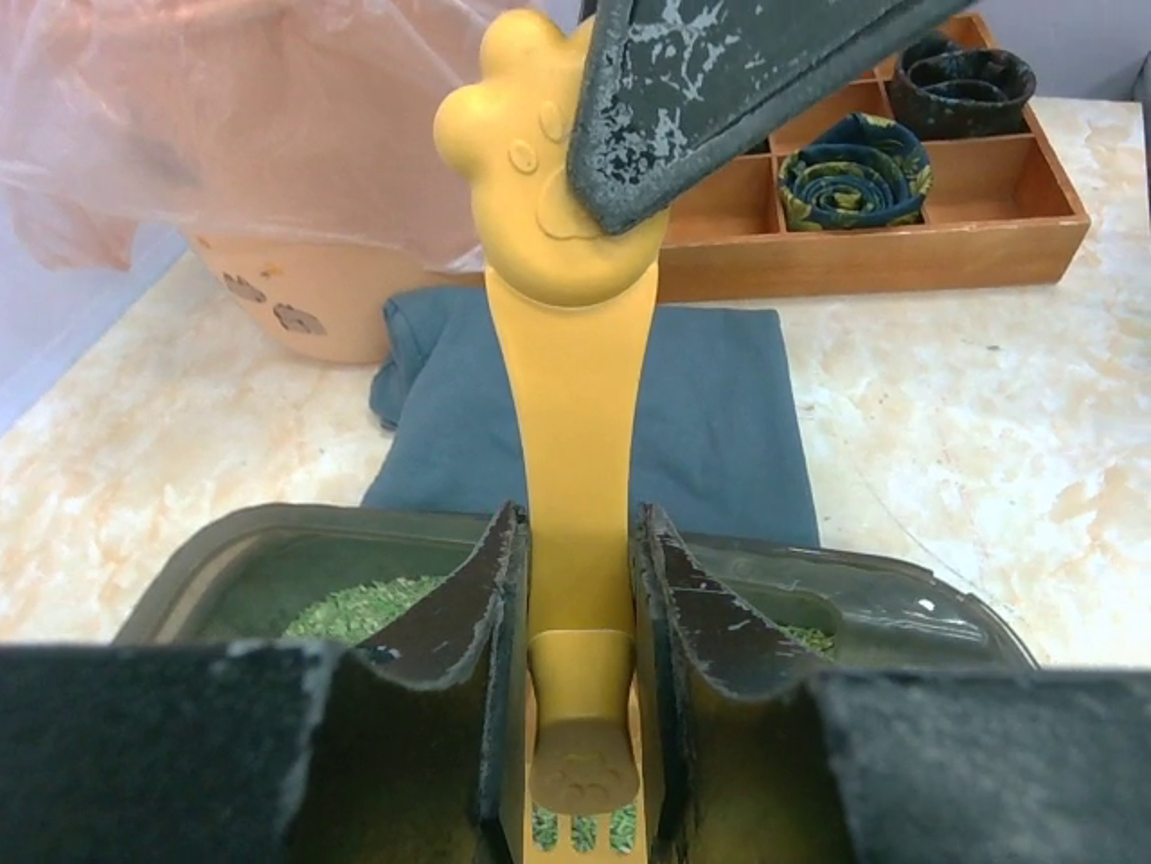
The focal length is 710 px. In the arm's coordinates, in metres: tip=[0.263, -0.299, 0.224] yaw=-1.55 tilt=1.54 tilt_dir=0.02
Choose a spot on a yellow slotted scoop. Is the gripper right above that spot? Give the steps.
Yellow slotted scoop: at (569, 287)
Where the gripper would land: (589, 523)
Offset right in the picture ~ 0.007 m (measured in the arm's xy plane; from this camera angle, the point appears left of the landing spot)
Offset up in the picture ~ 0.005 m
Picture right, in the arm's axes = (cos(yaw), sin(yaw)) = (cos(-1.55), sin(-1.55)) = (0.021, -1.000)
Picture up, in the arm's axes = (-sin(yaw), cos(yaw)) = (1.000, 0.021)
Move = offset right * picture right + offset up * picture up = 0.007 * (0.021, -1.000) + 0.005 * (1.000, 0.021) = (0.005, -0.007) m
Goal = tip + move = (0.263, -0.299) + (0.005, -0.007) = (0.268, -0.306) m
Length of the move = sqrt(0.005**2 + (-0.007)**2) = 0.009 m
Lined up (within 0.02 m)? 0.009 < 0.02, so yes
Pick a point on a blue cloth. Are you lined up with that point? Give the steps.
Blue cloth: at (716, 450)
Where the gripper would land: (589, 523)
Offset right in the picture ~ 0.035 m
Offset up in the picture ~ 0.148 m
Picture right, in the arm's axes = (cos(yaw), sin(yaw)) = (cos(-1.55), sin(-1.55)) = (0.021, -1.000)
Picture up, in the arm's axes = (-sin(yaw), cos(yaw)) = (1.000, 0.021)
Move = offset right * picture right + offset up * picture up = 0.035 * (0.021, -1.000) + 0.148 * (1.000, 0.021) = (0.149, -0.032) m
Goal = tip + move = (0.263, -0.299) + (0.149, -0.032) = (0.412, -0.331) m
Length of the move = sqrt(0.149**2 + (-0.032)**2) = 0.152 m
Lined up (within 0.02 m)? 0.152 >= 0.02, so no
